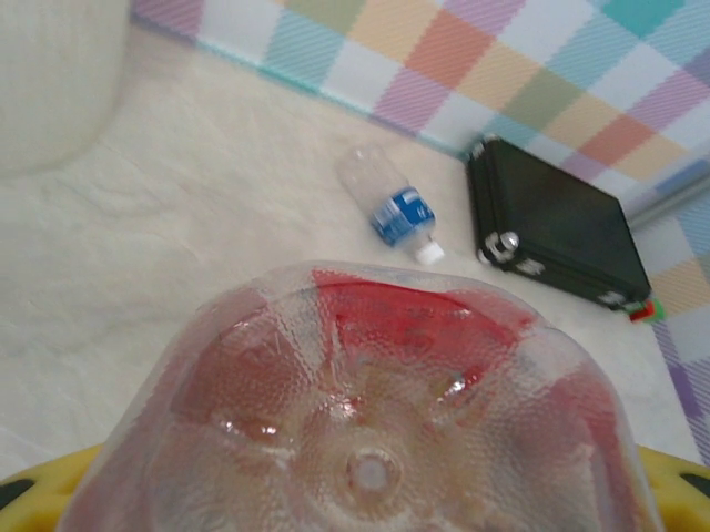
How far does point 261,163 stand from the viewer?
0.50 metres

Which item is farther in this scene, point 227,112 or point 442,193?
point 442,193

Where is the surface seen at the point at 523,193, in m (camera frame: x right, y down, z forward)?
(0.246, -0.105, 0.613)

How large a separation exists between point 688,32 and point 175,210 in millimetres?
677

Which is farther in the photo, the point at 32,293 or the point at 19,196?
the point at 19,196

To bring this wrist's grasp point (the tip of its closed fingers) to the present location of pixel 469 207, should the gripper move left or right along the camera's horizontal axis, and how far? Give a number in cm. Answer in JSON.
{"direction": "right", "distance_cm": 18.0}

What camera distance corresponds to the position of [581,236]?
2.081 feet

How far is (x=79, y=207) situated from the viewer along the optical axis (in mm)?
381

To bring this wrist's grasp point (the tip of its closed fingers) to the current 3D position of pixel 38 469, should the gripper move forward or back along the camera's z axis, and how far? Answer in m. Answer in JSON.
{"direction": "back", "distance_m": 0.027}

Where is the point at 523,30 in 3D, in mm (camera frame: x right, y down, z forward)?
(226, -307, 559)

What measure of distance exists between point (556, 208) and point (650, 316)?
267mm

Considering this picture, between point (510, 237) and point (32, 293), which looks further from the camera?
point (510, 237)

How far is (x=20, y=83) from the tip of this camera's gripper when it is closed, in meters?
0.34

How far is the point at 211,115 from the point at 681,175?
823mm

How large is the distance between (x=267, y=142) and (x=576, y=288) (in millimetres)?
484

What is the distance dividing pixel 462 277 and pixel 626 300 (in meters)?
0.29

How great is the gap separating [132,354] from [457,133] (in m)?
0.57

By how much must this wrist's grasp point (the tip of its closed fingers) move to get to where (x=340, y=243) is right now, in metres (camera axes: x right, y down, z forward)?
(-0.011, -0.063, 0.409)

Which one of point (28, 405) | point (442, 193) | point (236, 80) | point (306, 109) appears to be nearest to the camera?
point (28, 405)

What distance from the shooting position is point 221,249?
0.43 metres

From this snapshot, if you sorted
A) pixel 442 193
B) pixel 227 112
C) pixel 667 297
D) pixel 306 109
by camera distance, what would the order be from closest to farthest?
1. pixel 227 112
2. pixel 306 109
3. pixel 442 193
4. pixel 667 297

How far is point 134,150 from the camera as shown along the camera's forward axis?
43.3cm

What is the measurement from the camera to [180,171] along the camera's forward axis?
1.467 feet

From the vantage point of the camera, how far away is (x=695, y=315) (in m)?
0.76

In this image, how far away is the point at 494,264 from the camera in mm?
591

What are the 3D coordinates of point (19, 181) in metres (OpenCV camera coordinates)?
(-0.281, -0.074, 0.367)

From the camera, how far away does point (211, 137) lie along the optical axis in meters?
0.49
